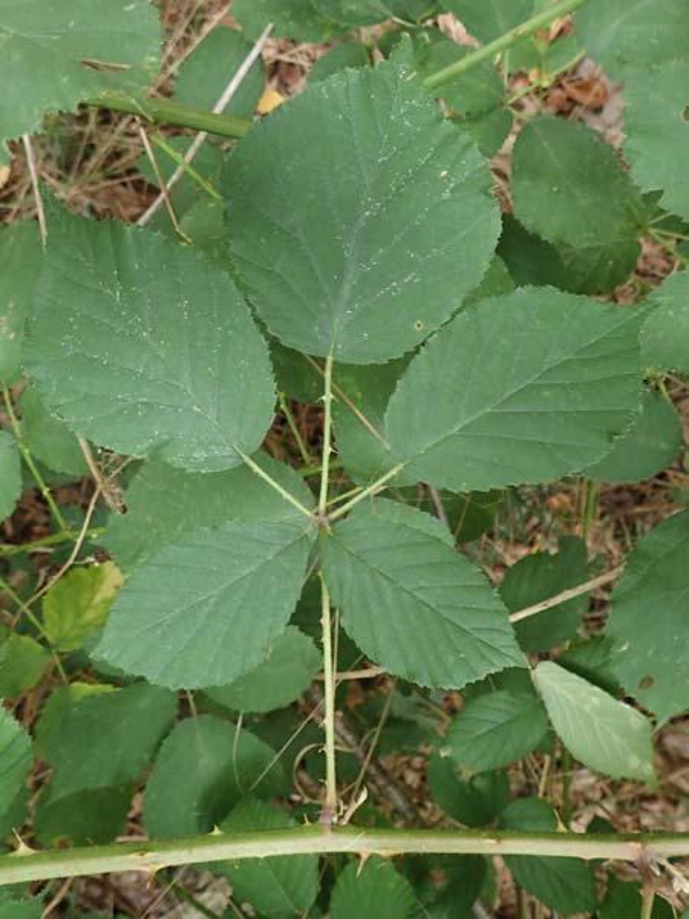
| point (x=628, y=639) depth value (centimeters) | 44.9 |
| depth reading for the green stem at pixel (x=172, y=114) (centimeters) | 46.9 |
| farther from viewpoint point (x=365, y=437) vs point (x=285, y=590) | point (x=365, y=437) |
| Euclidean the green stem at pixel (x=172, y=114)–the green leaflet at pixel (x=369, y=224) (centimeters) | 13.4 |
| estimated depth of the green leaflet at pixel (x=369, y=224) (centimeters) | 36.3 |
| point (x=29, y=54) camera range (centimeters) | 37.5 |
| est. distance point (x=365, y=437) to point (x=628, y=639) (centimeters) | 10.8 |
